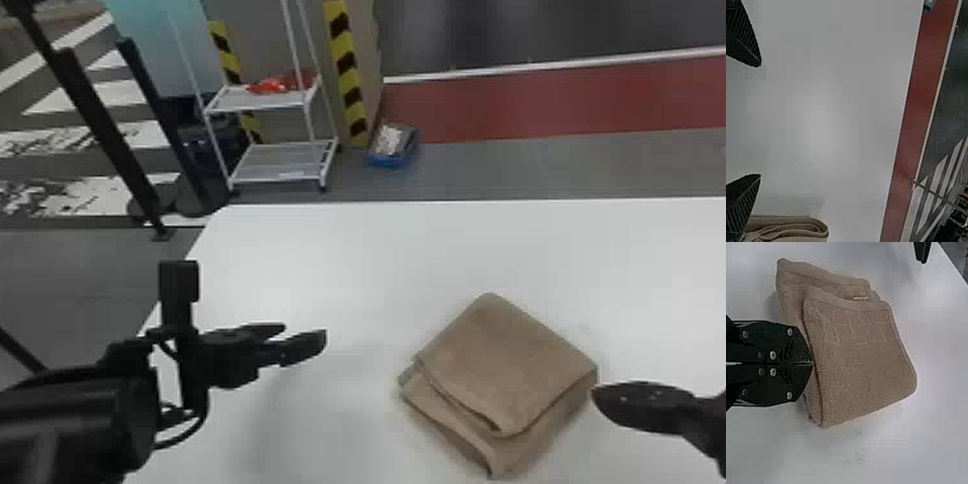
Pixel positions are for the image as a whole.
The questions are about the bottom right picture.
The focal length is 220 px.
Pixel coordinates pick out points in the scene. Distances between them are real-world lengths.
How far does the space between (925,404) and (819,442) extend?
23.3 cm

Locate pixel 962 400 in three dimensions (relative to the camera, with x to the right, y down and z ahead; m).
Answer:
(0.280, 0.093, 0.495)

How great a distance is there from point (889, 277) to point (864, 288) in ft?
0.54

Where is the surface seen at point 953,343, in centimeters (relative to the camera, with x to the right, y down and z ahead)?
(28.8, -5.4, 55.5)

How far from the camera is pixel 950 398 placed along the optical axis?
46.8cm

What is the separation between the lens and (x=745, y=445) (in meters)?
0.24

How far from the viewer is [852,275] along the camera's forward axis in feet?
1.32

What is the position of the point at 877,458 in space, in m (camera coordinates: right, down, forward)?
(0.046, 0.140, 0.319)

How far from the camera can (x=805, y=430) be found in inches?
10.73

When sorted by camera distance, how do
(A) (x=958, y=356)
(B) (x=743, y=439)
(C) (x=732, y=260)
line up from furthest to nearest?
1. (A) (x=958, y=356)
2. (C) (x=732, y=260)
3. (B) (x=743, y=439)

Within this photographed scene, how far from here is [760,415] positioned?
25.2cm

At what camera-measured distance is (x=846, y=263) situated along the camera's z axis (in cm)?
40.2

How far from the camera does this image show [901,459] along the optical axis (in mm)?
342

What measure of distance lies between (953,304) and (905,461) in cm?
49.8

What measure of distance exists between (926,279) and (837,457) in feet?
1.66

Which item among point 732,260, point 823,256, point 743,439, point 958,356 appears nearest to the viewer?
point 743,439

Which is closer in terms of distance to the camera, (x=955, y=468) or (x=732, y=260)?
(x=732, y=260)

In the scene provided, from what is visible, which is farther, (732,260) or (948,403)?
(948,403)

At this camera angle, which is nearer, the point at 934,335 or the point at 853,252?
the point at 853,252

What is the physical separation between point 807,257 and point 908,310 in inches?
9.35

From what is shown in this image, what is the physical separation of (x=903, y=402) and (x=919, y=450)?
0.09 m

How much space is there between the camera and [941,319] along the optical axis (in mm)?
554

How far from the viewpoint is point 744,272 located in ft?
0.96
